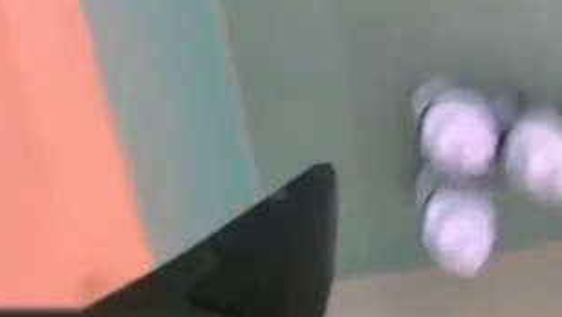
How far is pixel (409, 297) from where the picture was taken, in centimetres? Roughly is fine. 19 cm
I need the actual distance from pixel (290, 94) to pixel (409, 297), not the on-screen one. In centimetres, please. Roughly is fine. 8 cm
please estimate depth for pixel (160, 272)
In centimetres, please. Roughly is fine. 7 cm
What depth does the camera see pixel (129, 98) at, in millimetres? 183 mm
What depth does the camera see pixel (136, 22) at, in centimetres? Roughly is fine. 18 cm
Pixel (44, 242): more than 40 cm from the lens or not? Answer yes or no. no
